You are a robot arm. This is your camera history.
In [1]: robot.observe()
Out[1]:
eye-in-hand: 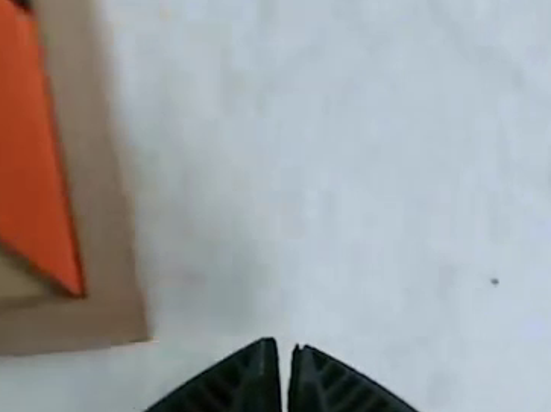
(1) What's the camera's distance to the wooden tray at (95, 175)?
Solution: roughly 12.3 cm
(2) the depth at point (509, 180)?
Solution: roughly 13.0 cm
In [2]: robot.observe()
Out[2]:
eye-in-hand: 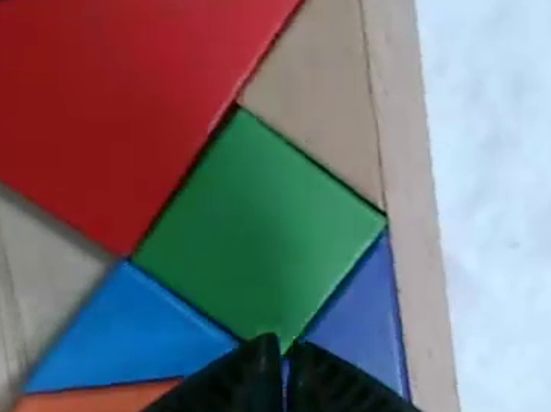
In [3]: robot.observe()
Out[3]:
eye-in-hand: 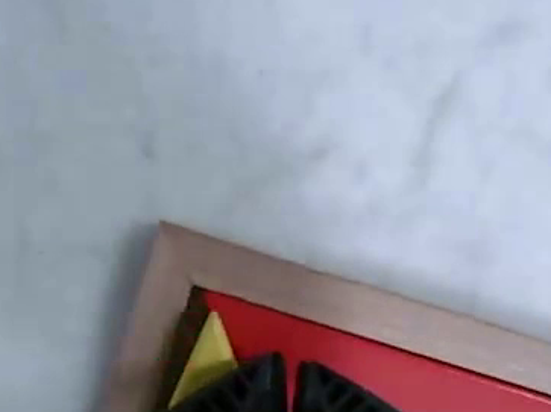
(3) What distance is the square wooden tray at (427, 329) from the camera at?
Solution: roughly 12.8 cm
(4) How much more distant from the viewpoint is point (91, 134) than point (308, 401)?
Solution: roughly 2.5 cm
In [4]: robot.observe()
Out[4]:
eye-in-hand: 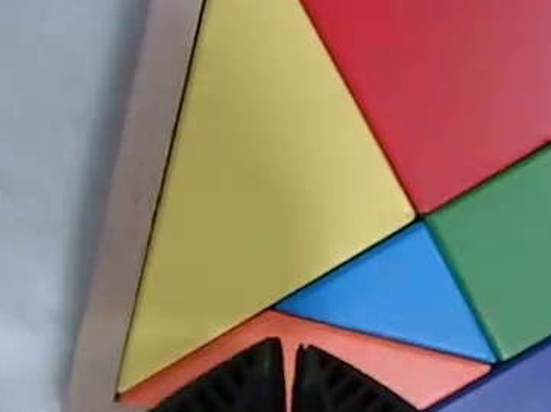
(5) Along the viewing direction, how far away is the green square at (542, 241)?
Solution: roughly 13.1 cm
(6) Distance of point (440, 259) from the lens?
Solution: roughly 13.2 cm
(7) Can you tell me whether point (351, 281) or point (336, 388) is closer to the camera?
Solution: point (336, 388)
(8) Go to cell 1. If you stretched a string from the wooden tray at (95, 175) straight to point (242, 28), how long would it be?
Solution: roughly 3.8 cm
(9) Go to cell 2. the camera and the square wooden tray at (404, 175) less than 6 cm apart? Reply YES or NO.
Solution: NO
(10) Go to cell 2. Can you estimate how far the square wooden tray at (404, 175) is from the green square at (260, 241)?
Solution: roughly 2.9 cm
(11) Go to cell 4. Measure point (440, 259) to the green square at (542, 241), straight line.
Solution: roughly 2.0 cm
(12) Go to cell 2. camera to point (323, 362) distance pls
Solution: roughly 11.7 cm
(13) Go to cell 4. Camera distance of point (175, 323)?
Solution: roughly 13.4 cm
